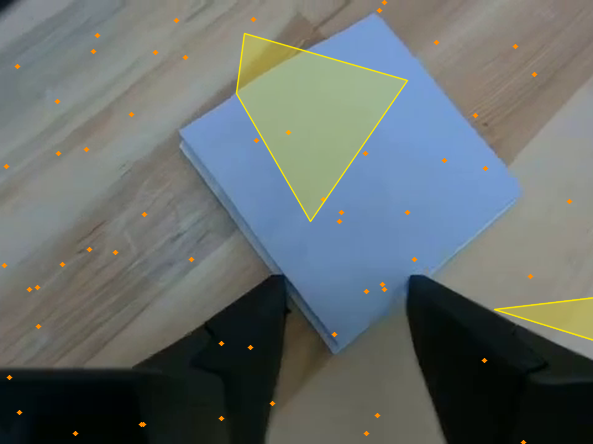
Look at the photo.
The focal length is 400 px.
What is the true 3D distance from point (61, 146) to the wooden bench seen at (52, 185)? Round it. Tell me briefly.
Around 1 cm, point to point.
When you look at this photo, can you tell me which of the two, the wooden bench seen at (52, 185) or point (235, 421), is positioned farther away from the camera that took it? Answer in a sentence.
The wooden bench seen at (52, 185) is further.
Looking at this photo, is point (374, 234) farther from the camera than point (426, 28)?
no
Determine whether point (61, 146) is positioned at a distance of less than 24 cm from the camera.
yes
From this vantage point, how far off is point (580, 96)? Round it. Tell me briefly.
13 cm, roughly.
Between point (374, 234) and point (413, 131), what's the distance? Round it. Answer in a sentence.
That's roughly 4 cm.
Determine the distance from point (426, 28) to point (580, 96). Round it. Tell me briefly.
6 cm or so.
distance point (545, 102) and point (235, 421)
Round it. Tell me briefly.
Around 14 cm, point to point.
